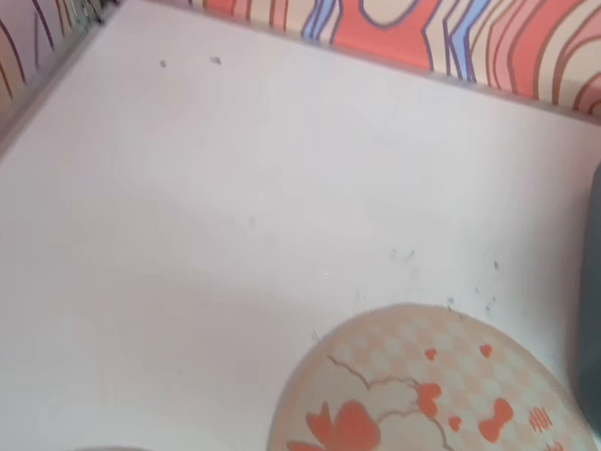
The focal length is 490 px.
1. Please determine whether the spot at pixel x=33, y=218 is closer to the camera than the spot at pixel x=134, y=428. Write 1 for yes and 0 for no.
0
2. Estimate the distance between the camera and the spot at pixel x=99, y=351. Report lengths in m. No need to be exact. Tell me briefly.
0.26 meters, roughly.
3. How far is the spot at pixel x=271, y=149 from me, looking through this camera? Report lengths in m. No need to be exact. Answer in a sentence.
It's roughly 0.35 meters from the lens.
